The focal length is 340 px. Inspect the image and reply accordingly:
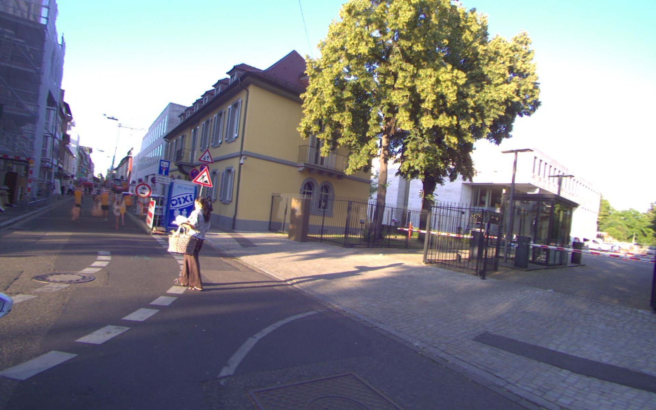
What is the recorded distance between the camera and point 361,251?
13806 mm

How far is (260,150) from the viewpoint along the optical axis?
60.9 ft

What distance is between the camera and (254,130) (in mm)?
18213

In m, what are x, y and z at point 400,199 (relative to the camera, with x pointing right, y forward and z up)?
(13.36, 62.96, 2.75)

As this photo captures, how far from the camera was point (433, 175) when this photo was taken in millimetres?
19942

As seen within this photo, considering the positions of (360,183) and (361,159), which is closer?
(361,159)

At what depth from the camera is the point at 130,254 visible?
27.2 feet

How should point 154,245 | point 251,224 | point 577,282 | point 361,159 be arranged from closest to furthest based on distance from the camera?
point 154,245
point 577,282
point 361,159
point 251,224

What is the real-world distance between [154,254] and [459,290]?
25.5ft

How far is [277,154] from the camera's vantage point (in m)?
19.4

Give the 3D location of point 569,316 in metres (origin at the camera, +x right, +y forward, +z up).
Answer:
(4.58, 6.44, -1.88)

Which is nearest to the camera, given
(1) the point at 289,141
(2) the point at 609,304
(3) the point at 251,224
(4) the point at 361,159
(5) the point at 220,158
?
(2) the point at 609,304

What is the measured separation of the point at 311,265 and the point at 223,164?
13300 millimetres

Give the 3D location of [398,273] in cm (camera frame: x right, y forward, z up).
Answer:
(196, 962, -164)

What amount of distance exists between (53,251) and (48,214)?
43.5 feet

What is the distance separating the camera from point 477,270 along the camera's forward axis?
11.5 m

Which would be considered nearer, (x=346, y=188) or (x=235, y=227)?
(x=235, y=227)

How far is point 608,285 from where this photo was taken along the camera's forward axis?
1150 cm

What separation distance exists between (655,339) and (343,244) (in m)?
10.6

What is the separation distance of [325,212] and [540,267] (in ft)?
41.0

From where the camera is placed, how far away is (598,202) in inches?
2988

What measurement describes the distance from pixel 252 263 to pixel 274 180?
10335mm
